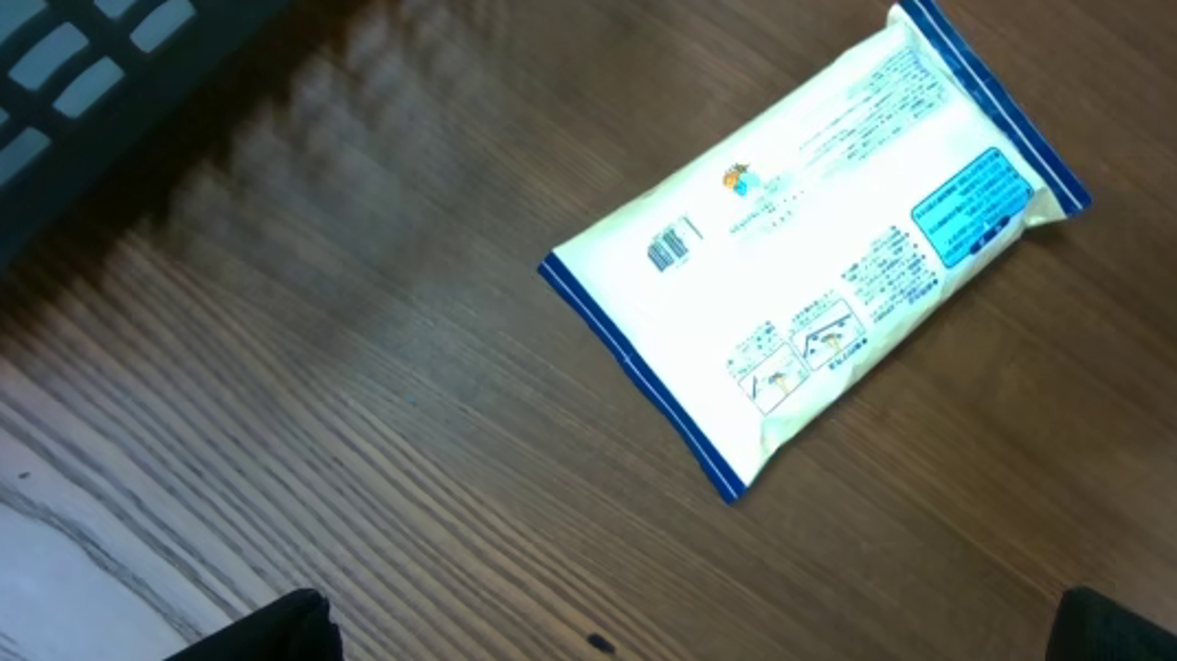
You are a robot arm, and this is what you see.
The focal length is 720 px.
**Question:** Does the packet at (760,277) fit in 3 in of space side to side?
[a] No [b] Yes
**Answer:** a

**Question:** Whats the length of the packet at (760,277)
[a] 30.6 in [b] 9.1 in [c] 16.7 in
**Answer:** b

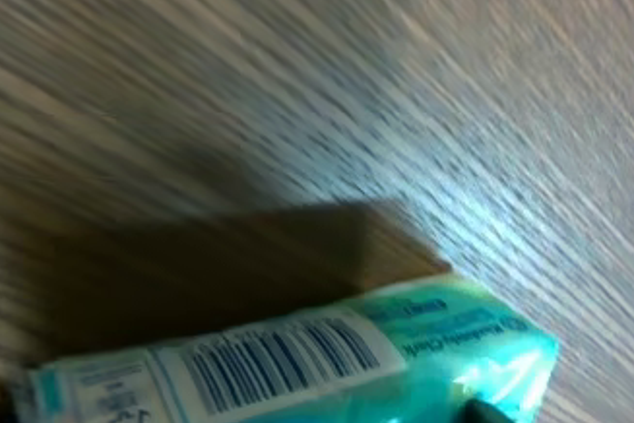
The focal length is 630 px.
**Question:** Whats the length of the barcode at (254,365)
[a] 0.5 in [b] 1.0 in [c] 0.3 in [d] 2.1 in
**Answer:** b

